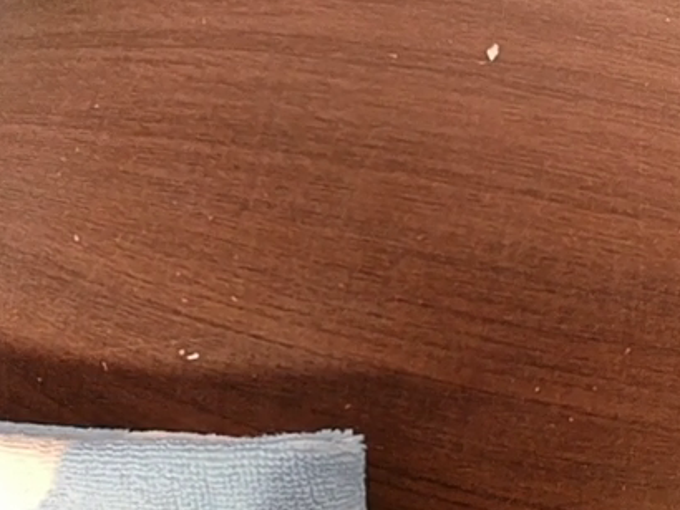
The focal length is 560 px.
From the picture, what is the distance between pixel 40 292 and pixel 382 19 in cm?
13.1

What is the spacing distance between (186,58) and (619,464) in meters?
0.165

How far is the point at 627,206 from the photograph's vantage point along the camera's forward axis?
12.4 cm

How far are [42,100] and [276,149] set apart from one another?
0.097 meters

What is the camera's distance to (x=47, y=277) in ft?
0.521

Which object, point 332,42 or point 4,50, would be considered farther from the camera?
point 4,50

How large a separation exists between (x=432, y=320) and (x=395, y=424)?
26mm

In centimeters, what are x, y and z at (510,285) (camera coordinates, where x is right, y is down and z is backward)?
(4.0, 0.7, -12.7)

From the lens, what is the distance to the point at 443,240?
133 mm

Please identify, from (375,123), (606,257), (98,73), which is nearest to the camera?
(606,257)

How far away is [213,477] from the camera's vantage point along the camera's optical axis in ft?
0.368

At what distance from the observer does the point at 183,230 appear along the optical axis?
0.150m

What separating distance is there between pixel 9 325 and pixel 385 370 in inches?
4.75

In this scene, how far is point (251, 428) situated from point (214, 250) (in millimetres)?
47

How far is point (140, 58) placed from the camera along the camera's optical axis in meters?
0.169

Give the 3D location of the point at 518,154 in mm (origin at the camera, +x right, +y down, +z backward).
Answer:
(44, -25, -134)

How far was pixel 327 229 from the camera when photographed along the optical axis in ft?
0.461

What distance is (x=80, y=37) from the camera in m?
0.180

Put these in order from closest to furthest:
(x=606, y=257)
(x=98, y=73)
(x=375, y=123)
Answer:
(x=606, y=257)
(x=375, y=123)
(x=98, y=73)

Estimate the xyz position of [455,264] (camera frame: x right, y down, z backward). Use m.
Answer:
(0.027, 0.002, -0.131)

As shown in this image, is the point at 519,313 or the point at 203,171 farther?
the point at 203,171

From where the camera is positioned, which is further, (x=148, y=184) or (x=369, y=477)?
(x=148, y=184)

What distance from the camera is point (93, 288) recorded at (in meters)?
0.153
